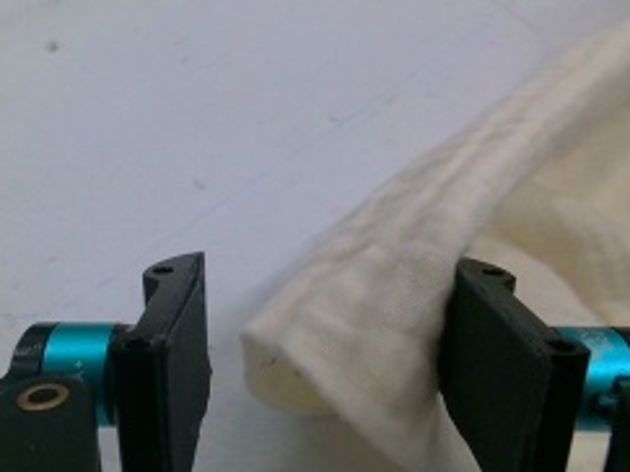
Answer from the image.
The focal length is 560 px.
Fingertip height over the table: 6.7 cm
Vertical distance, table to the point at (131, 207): 0.0 cm
